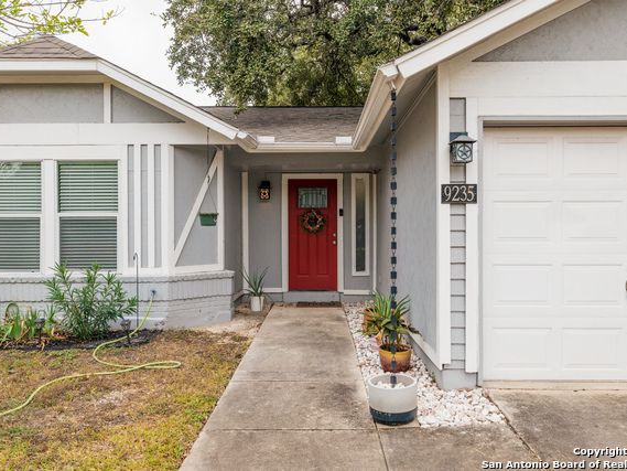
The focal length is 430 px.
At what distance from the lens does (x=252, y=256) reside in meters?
7.23

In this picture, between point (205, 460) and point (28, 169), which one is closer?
point (205, 460)

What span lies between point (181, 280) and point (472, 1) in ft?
25.3

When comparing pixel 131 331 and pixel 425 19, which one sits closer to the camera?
pixel 131 331

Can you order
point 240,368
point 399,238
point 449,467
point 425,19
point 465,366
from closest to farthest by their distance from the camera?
point 449,467, point 465,366, point 240,368, point 399,238, point 425,19

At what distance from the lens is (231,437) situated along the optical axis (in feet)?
8.78

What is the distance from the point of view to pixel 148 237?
533cm

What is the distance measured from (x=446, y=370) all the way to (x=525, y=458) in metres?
1.00

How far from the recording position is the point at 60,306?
5105mm

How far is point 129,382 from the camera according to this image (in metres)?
3.63

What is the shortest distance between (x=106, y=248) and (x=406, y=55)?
4190mm

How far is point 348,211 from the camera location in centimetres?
718

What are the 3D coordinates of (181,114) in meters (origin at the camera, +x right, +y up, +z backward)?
(-1.62, 1.48, -5.21)

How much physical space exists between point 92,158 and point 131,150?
1.57ft

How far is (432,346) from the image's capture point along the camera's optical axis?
3.60m

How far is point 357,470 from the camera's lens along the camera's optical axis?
231 cm

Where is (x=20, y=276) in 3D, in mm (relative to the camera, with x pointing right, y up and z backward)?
(-3586, -499, -5196)

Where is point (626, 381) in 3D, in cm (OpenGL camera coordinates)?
(251, -117, -347)

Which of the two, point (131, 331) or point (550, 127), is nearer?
point (550, 127)

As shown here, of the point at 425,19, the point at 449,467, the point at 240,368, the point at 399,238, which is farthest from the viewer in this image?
the point at 425,19

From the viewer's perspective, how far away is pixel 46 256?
5.23 meters

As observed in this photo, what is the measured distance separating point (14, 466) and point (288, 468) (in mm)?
1518

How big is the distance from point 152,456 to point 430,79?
336cm
